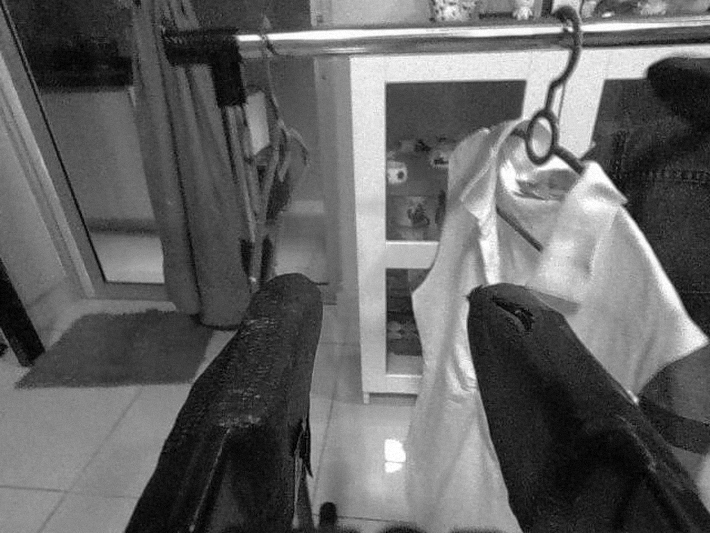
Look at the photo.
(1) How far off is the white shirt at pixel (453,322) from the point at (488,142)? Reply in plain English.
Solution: Taking depth into account, the point at (488,142) and the white shirt at pixel (453,322) are 8.1 inches apart.
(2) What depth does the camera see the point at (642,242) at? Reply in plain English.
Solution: From the viewpoint of this photo, the point at (642,242) is 13.4 inches away.
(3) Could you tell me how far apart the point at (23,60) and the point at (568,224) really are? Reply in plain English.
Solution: Between the point at (23,60) and the point at (568,224), the distance is 56.1 inches.
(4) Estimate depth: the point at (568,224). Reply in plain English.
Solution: The camera is separated from the point at (568,224) by 13.8 inches.
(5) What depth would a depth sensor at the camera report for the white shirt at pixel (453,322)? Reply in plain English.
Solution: The depth at the white shirt at pixel (453,322) is 19.9 inches.
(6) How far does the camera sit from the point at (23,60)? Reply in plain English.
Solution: The camera is separated from the point at (23,60) by 46.3 inches.
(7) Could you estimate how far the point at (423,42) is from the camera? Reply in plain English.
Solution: The point at (423,42) is at a depth of 13.5 inches.
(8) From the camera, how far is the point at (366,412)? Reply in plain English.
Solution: The point at (366,412) lies at roughly 41.5 inches from the camera.
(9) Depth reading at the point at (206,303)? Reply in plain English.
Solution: From the viewpoint of this photo, the point at (206,303) is 50.5 inches away.
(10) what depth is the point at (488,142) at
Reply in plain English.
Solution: The z-distance from the camera to the point at (488,142) is 15.4 inches.
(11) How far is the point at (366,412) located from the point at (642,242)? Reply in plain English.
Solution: A straight line from the point at (366,412) to the point at (642,242) would be 32.4 inches long.
